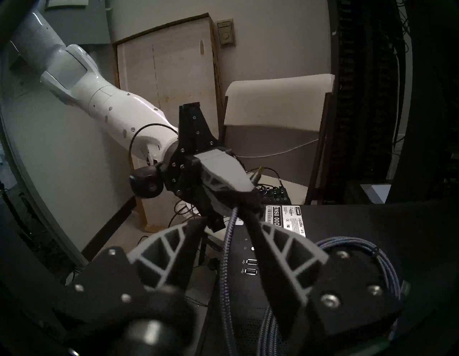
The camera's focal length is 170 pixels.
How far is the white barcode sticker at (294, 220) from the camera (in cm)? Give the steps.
Actual size ≈ 3.3 cm
Endpoints: (282, 223), (302, 219)
Apparent size = sqrt((302 - 282)^2 + (223 - 219)^2) = 20 px
Depth = focal length * actual size / apparent size = 170 * 3.3 / 20 = 28.1 cm
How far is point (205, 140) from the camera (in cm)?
18.6
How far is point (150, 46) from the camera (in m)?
0.86
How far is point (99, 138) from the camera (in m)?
1.10
